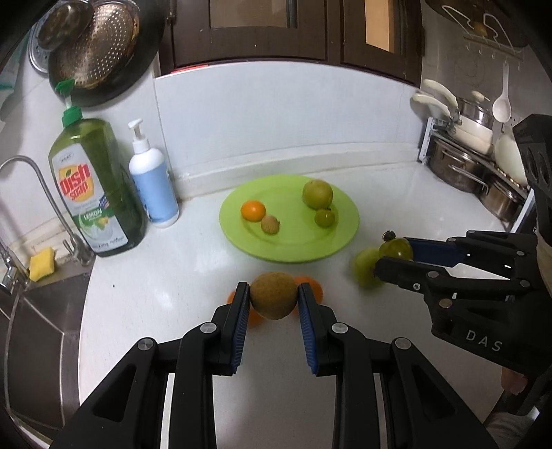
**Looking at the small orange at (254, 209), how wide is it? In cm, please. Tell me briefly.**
Around 4 centimeters across.

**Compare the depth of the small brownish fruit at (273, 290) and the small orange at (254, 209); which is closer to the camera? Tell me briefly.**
Looks like the small brownish fruit.

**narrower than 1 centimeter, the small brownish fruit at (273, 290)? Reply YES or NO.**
NO

